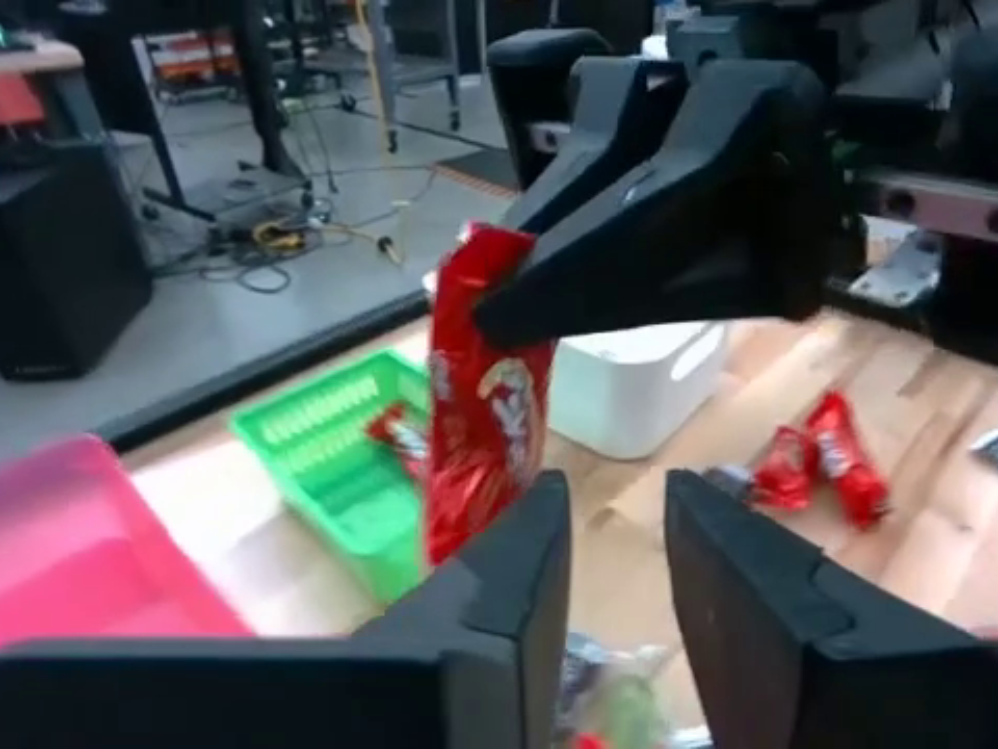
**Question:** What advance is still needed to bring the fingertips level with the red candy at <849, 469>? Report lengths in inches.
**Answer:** 10.2

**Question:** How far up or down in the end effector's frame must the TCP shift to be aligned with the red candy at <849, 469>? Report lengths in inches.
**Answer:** 5.1 down

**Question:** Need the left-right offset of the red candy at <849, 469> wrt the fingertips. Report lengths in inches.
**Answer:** 6.4 to the right

